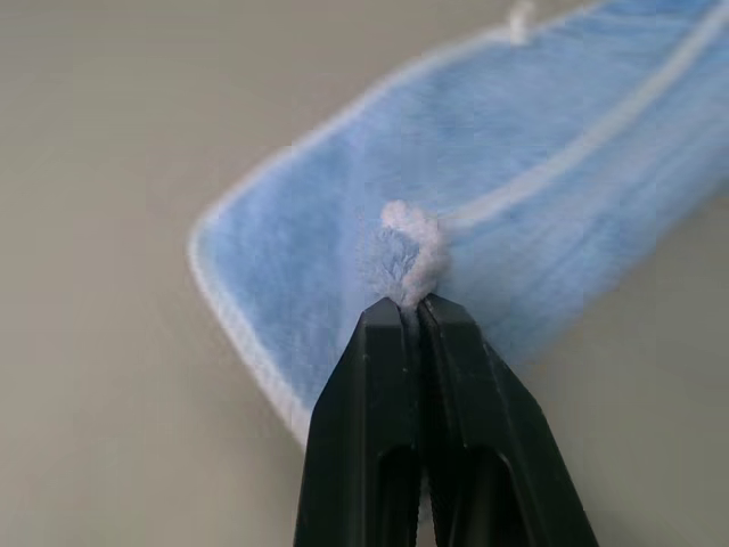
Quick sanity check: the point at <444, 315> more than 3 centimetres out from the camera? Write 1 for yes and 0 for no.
1
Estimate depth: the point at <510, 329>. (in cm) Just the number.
10.9
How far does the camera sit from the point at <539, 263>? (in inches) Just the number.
4.6
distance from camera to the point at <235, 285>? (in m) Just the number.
0.129
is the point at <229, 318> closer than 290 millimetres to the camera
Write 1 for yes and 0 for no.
1
